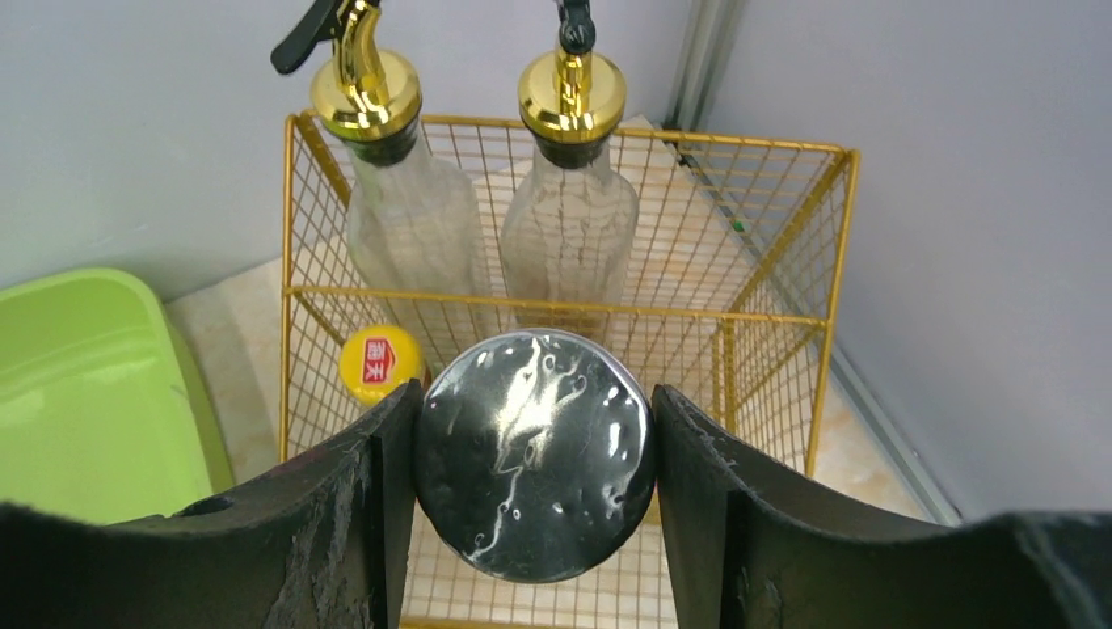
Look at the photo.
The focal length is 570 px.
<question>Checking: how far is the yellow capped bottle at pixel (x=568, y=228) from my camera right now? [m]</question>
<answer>0.234</answer>
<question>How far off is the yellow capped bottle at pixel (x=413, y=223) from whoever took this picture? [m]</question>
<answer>0.235</answer>
